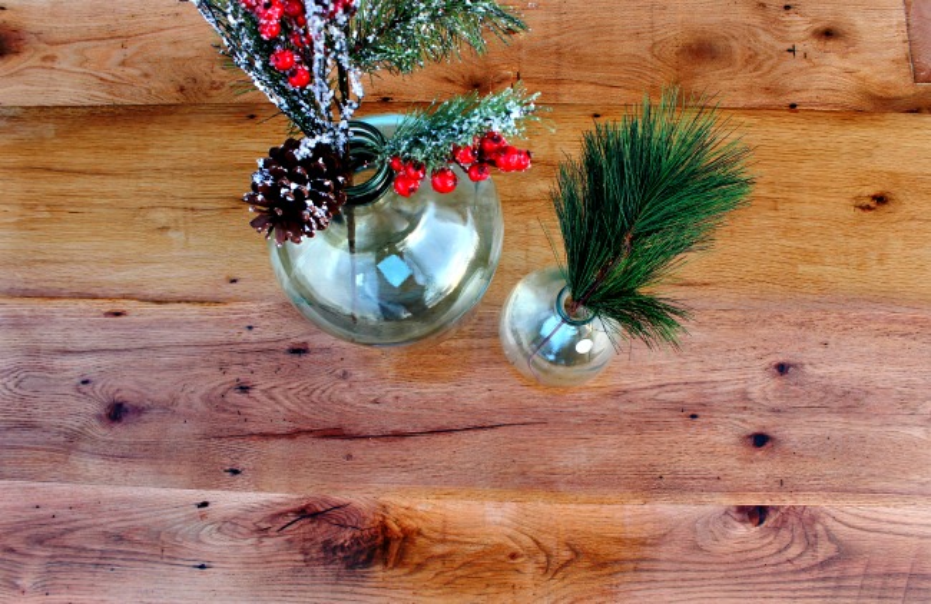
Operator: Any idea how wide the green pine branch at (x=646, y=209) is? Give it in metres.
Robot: 0.107 metres
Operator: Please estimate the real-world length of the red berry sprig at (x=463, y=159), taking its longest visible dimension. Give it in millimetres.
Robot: 84 millimetres
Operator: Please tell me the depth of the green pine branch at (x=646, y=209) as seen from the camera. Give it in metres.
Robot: 0.762 metres
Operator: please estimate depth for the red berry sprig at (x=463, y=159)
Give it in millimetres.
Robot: 727 millimetres
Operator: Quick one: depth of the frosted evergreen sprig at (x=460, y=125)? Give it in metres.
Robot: 0.714 metres
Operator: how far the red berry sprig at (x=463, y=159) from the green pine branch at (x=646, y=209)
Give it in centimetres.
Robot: 12.4 centimetres
